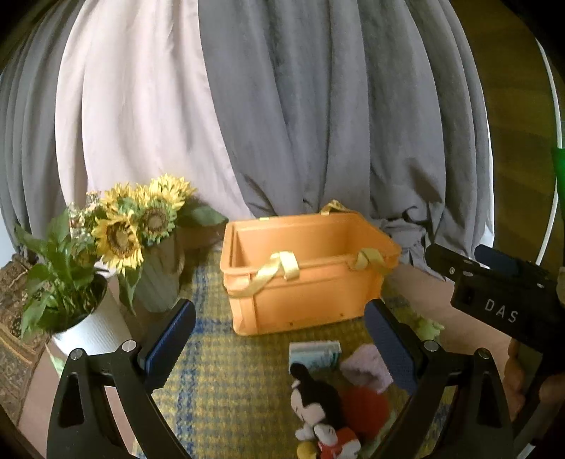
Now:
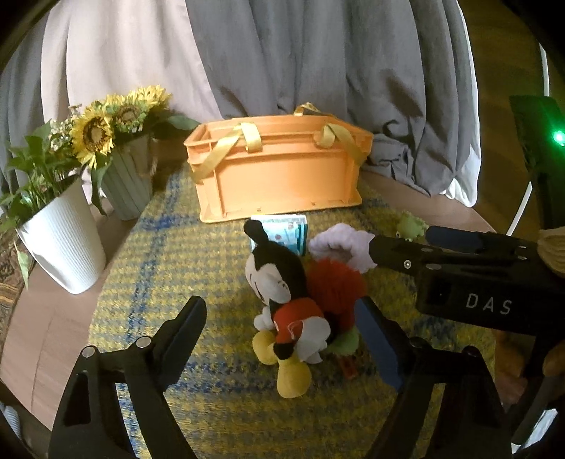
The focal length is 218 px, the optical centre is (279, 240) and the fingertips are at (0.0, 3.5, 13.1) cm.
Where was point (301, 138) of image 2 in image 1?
[336, 264]
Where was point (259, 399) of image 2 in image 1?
out of view
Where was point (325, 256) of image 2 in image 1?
[356, 381]
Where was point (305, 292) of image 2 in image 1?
[341, 417]
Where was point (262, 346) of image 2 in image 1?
[305, 455]
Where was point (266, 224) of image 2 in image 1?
[304, 353]
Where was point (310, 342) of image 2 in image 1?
[346, 455]
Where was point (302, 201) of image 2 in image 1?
[331, 314]
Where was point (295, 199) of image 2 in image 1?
[324, 313]
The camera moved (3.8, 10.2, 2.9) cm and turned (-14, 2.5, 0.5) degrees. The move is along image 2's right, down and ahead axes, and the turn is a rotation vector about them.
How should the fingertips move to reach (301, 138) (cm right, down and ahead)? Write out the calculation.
In image 1: (336, 264)
Lens distortion: too large to triangulate
Estimated depth ≈ 28.1 cm
Right of the camera ≈ 3.1 cm
Down from the camera ≈ -14.3 cm
From the fingertips = (right, down, depth) - fingertips = (3.1, -14.3, 28.1) - (0.0, 3.5, 13.1) = (3.1, -17.8, 15.0) cm
Between the fingers? no
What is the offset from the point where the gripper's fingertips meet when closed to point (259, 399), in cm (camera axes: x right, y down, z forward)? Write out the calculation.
In image 1: out of view, so can't triangulate
Estimated depth ≈ 15.1 cm
Right of the camera ≈ -1.7 cm
Down from the camera ≈ 13.9 cm
From the fingertips = (right, down, depth) - fingertips = (-1.7, 13.9, 15.1) - (0.0, 3.5, 13.1) = (-1.7, 10.4, 2.0) cm
Between the fingers? no
